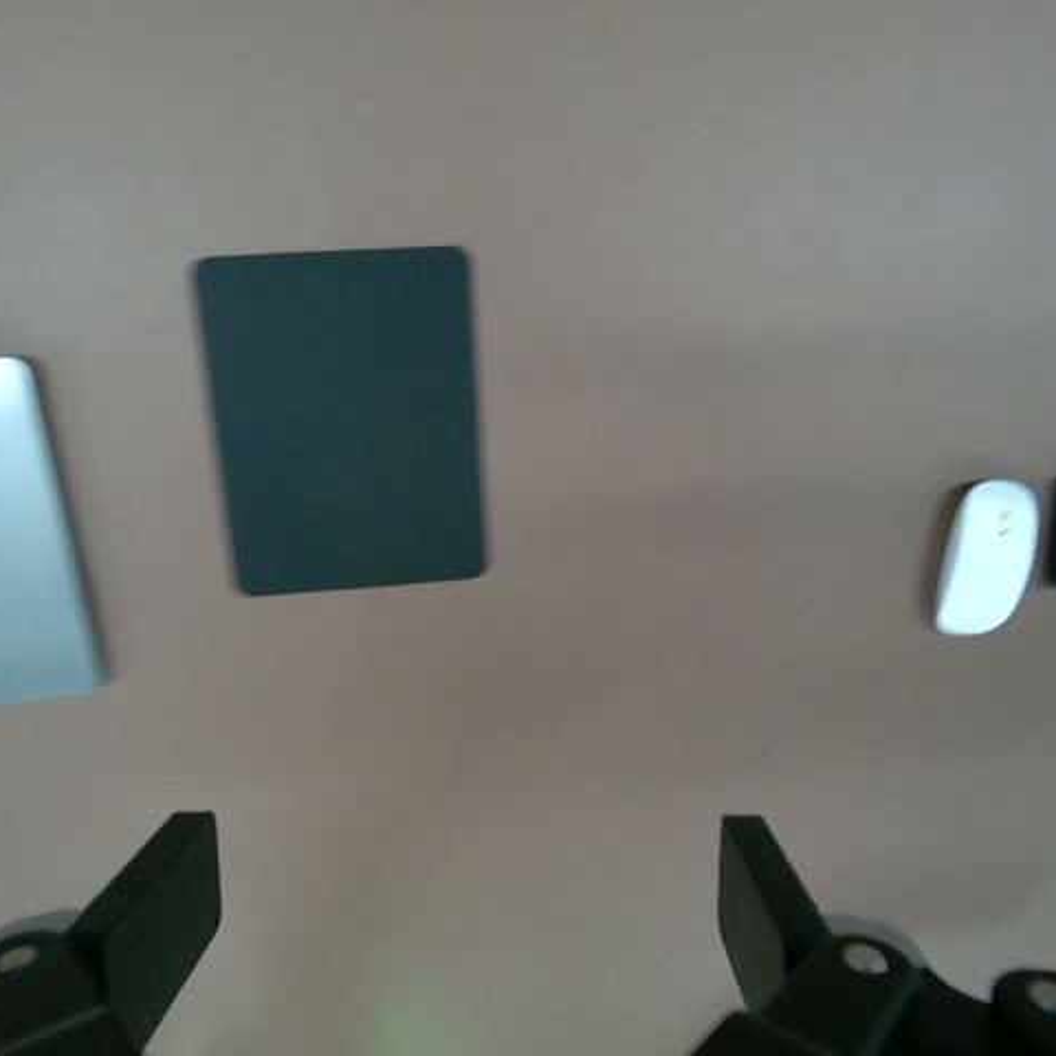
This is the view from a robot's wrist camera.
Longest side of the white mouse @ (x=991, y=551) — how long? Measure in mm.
113mm
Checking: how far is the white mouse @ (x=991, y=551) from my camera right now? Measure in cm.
58.5cm
